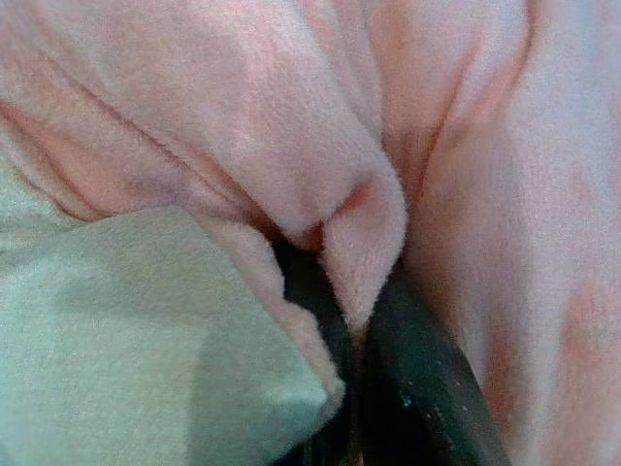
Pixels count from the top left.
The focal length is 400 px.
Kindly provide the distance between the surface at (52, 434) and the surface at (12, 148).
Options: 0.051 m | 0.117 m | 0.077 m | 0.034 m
0.051 m
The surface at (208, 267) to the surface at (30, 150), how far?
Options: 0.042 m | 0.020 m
0.042 m
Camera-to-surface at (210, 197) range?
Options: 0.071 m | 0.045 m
0.071 m
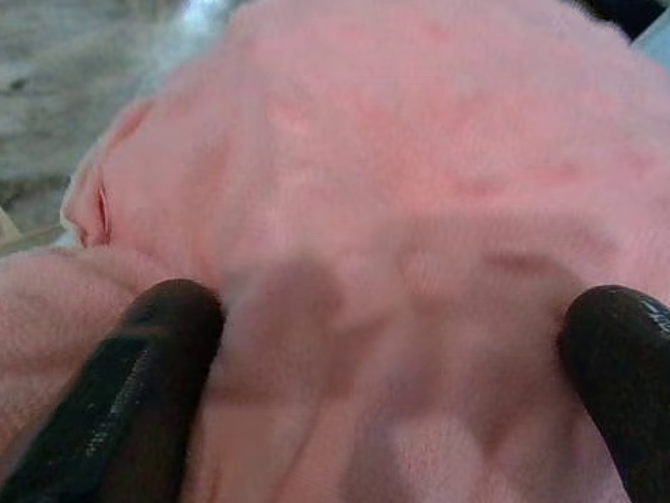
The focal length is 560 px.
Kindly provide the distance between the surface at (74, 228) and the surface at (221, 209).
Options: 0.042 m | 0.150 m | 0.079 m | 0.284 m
0.042 m
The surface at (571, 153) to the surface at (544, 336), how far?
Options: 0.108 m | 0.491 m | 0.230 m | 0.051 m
0.051 m
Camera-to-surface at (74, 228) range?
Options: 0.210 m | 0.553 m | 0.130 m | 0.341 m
0.130 m
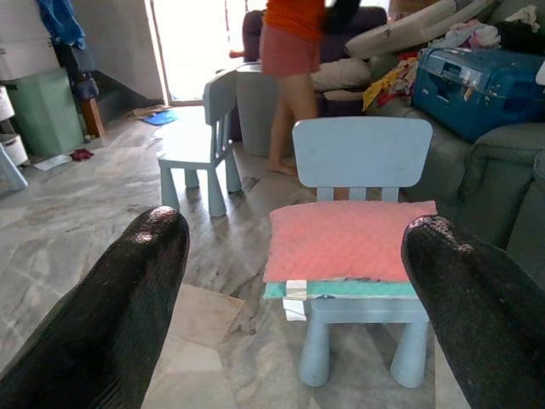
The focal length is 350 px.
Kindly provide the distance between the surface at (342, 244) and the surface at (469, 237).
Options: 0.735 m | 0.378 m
0.735 m
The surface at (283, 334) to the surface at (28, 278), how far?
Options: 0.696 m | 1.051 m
1.051 m
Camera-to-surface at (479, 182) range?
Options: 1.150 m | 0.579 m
1.150 m
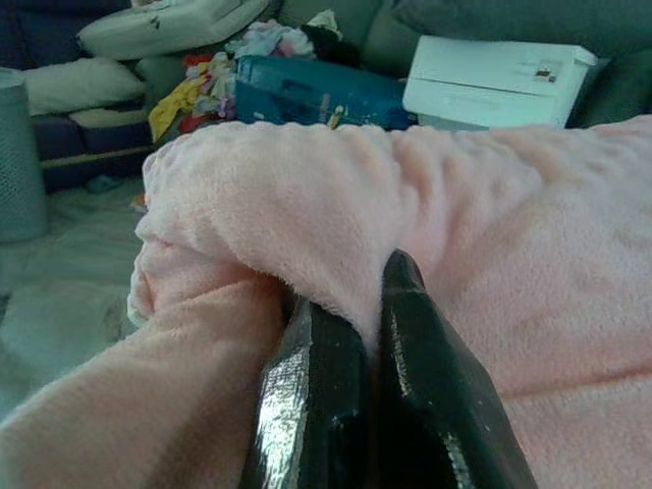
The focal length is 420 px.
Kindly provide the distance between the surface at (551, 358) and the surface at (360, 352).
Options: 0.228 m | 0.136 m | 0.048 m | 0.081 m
0.048 m
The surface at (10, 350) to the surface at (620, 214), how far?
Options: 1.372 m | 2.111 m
1.372 m
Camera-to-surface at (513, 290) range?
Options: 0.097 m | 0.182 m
0.097 m
